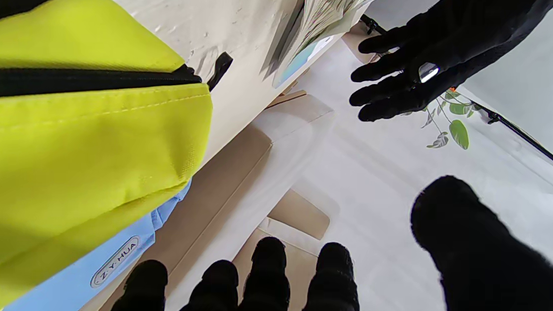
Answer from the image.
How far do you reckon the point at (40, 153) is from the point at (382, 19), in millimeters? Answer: 1159 mm
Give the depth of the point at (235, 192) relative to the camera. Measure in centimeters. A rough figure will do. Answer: 59 cm
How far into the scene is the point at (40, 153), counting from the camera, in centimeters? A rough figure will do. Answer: 8 cm
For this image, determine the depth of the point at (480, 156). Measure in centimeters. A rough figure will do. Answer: 89 cm
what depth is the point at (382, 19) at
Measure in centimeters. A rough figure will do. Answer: 102 cm
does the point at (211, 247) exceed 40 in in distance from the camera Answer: no
